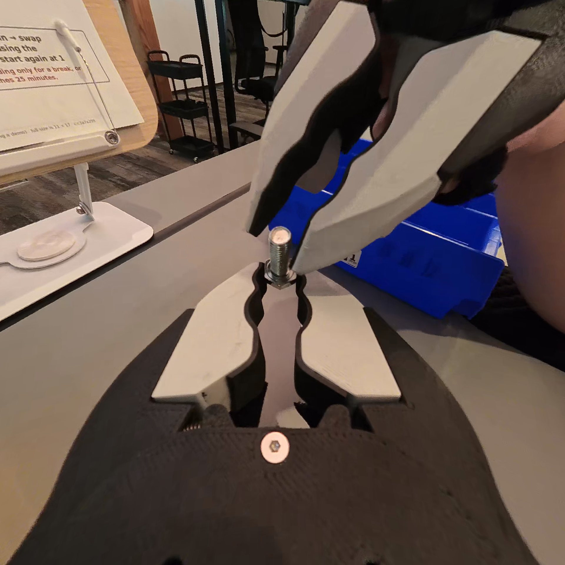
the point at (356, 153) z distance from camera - 16.3 inches
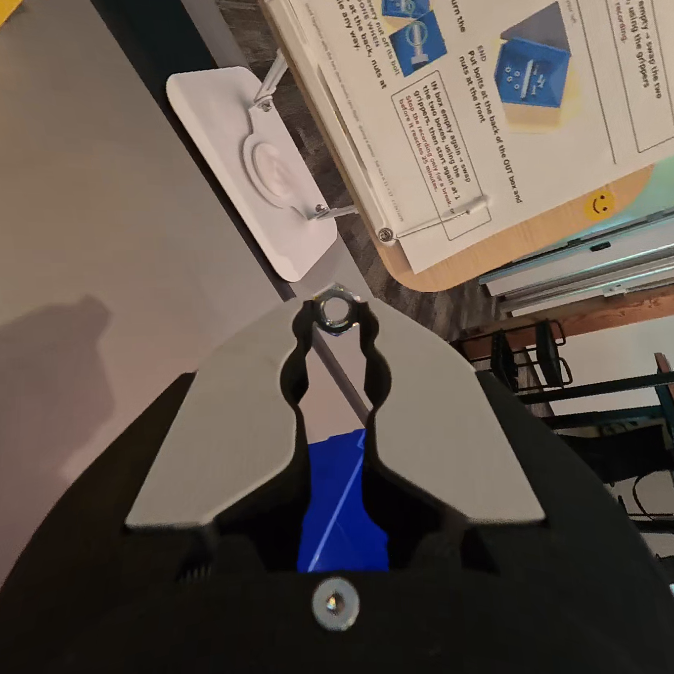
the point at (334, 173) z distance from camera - 84.0 inches
